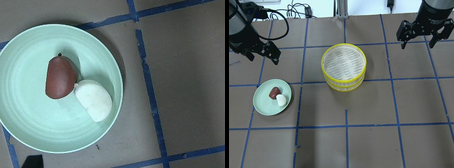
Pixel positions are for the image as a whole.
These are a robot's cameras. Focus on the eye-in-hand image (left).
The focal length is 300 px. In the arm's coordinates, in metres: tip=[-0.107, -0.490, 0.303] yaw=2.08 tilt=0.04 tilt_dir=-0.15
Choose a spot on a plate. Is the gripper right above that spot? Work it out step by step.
Plate: at (24, 98)
Where the gripper would land: (122, 63)
Offset right in the image ≈ -0.157 m
Offset up in the image ≈ -0.056 m
Image right, in the arm's axes = (cos(yaw), sin(yaw)) = (cos(2.08), sin(2.08)) = (-0.487, 0.873)
Image up, in the arm's axes = (-sin(yaw), cos(yaw)) = (-0.873, -0.487)
Move = offset right × image right + offset up × image up = -0.157 × (-0.487, 0.873) + (-0.056) × (-0.873, -0.487) = (0.125, -0.110) m
Goal = tip + move = (-0.107, -0.490) + (0.125, -0.110) = (0.018, -0.600) m
Distance to move = √(0.125² + (-0.110)²) = 0.167 m
Lined up (within 0.02 m)? 0.167 ≥ 0.02, so no
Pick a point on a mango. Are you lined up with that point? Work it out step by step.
Mango: at (60, 77)
Where the gripper would land: (122, 63)
Offset right in the image ≈ -0.091 m
Offset up in the image ≈ -0.012 m
Image right, in the arm's axes = (cos(yaw), sin(yaw)) = (cos(2.08), sin(2.08)) = (-0.487, 0.873)
Image up, in the arm's axes = (-sin(yaw), cos(yaw)) = (-0.873, -0.487)
Move = offset right × image right + offset up × image up = -0.091 × (-0.487, 0.873) + (-0.012) × (-0.873, -0.487) = (0.055, -0.074) m
Goal = tip + move = (-0.107, -0.490) + (0.055, -0.074) = (-0.052, -0.564) m
Distance to move = √(0.055² + (-0.074)²) = 0.092 m
Lined up (within 0.02 m)? 0.092 ≥ 0.02, so no
